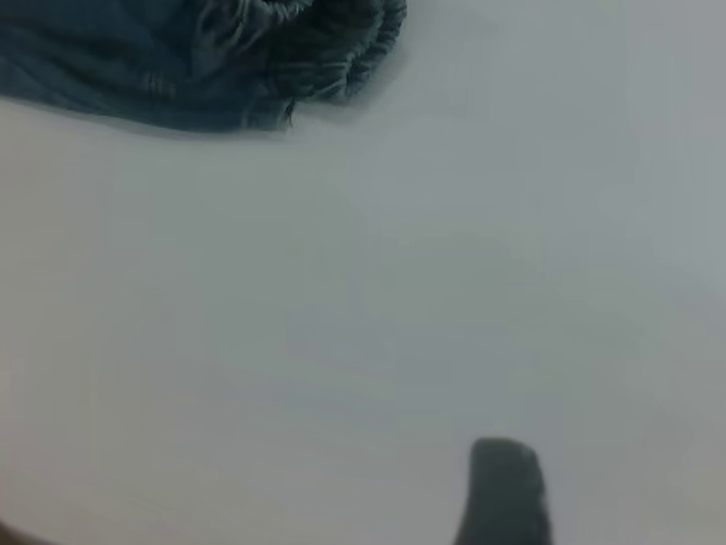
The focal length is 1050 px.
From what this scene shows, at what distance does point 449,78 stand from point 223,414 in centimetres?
20.4

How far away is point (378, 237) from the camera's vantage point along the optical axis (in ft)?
1.557

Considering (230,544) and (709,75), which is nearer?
(230,544)

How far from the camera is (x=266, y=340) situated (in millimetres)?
451

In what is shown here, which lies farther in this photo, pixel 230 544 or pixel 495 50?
pixel 495 50

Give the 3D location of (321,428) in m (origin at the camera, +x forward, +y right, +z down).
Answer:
(0.432, -0.017, 0.064)

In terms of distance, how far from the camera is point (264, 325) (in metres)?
0.454

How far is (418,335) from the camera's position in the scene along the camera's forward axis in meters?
0.451

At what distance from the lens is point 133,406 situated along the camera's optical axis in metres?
0.439

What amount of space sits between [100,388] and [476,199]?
0.186 meters

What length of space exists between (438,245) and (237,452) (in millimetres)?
127

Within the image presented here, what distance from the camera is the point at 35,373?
44.8 centimetres

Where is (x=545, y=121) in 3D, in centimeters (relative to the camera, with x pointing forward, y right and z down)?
(50.6, 8.9, -7.3)

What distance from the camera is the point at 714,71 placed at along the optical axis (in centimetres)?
52.1

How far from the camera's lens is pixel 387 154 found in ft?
1.633

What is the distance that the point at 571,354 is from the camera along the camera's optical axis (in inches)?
17.54

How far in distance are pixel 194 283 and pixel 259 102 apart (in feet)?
0.299

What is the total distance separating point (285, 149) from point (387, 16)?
0.079 metres

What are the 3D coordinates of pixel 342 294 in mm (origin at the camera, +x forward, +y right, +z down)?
(461, -9, 9)

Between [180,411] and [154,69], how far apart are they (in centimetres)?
16.0
